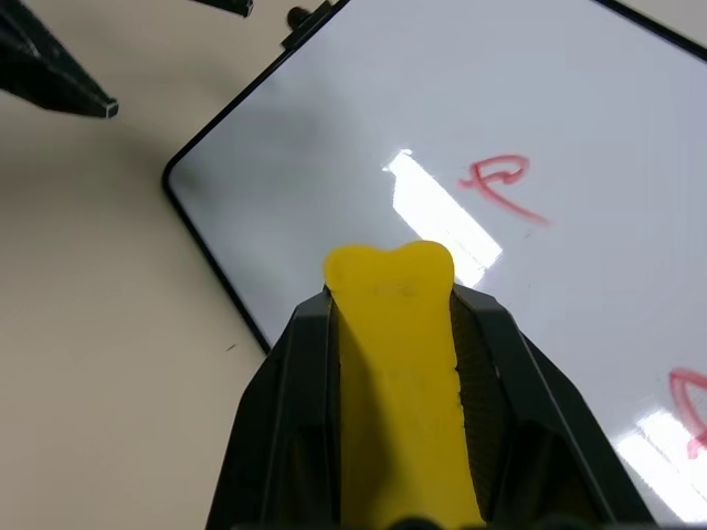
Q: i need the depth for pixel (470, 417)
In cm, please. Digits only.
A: 7.8
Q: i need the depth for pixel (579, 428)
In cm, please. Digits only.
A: 6.1
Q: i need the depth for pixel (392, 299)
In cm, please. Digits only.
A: 9.3
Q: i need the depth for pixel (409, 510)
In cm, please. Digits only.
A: 7.7
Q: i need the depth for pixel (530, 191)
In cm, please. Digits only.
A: 16.7
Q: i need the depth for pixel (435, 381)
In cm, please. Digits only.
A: 8.5
